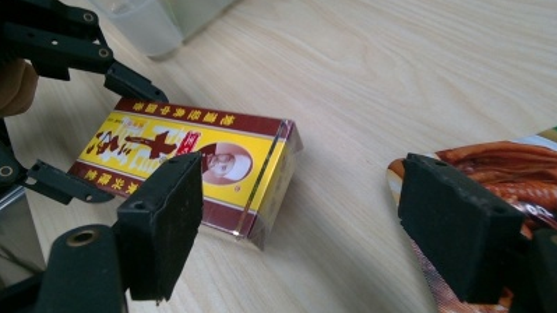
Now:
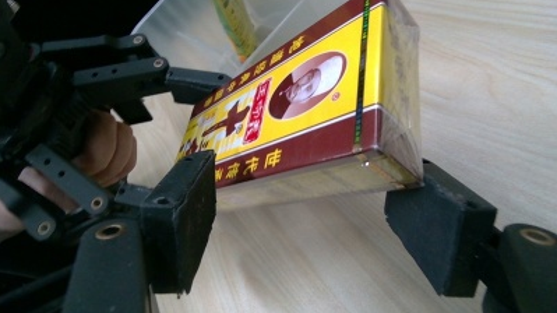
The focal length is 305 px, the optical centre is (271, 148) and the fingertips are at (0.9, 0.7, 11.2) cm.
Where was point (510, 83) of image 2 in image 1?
[377, 54]
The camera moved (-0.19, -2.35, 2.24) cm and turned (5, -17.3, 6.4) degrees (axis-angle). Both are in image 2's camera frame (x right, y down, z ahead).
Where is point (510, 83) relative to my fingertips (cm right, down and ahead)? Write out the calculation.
Same point in image 1: (377, 54)
Lens distortion: small
With the camera's turn undone = (377, 54) rotated by (-5, 17.3, -6.4) degrees = (479, 52)
Shift in x = 479 - 510 = -31 px
Pixels from centre = 479 - 271 = 208 px
Depth = (focal length * move right - pixels from centre * move ahead) / shift = (305 * (-0.19) - 208 * 2.24) / (-31) = (-57.95 - 465.92) / (-31) = -523.87 / (-31) = 16.9 cm
Right of the camera ≈ 13.4 cm
Down from the camera ≈ -3.6 cm
From the fingertips = (right, down, depth) - fingertips = (13.4, -3.6, 16.9) - (0.9, 0.7, 11.2) = (12.5, -4.3, 5.7) cm
Would closing now pinch that exact spot? no
